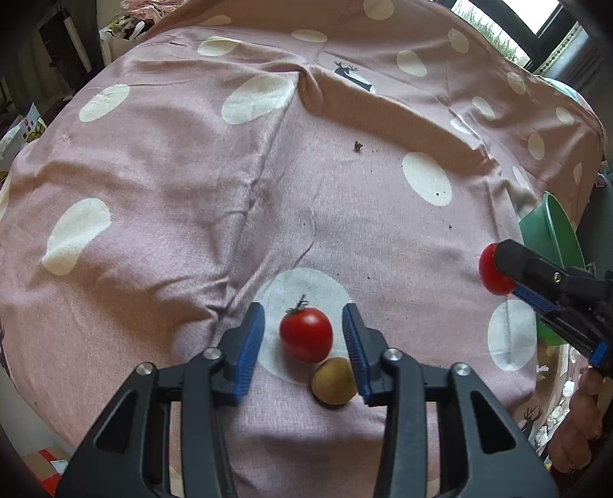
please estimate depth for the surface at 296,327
10.5cm
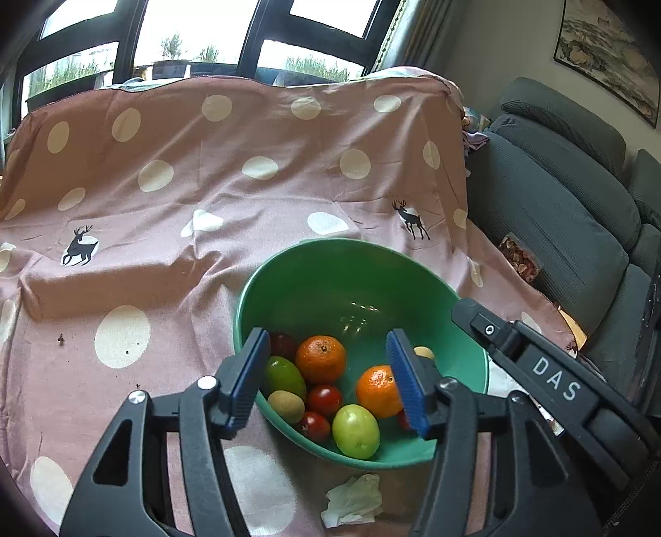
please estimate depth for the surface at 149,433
4.9cm
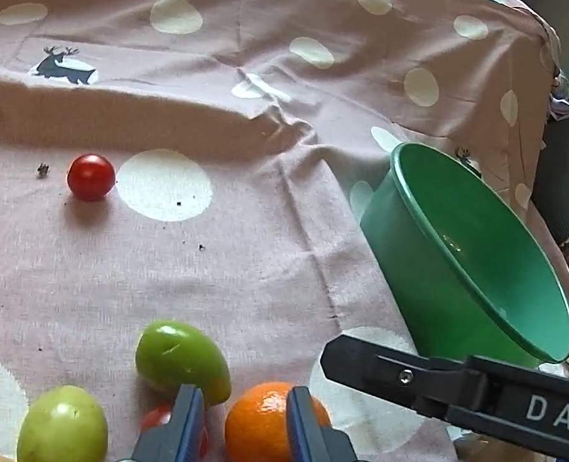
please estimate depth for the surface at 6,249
16.4cm
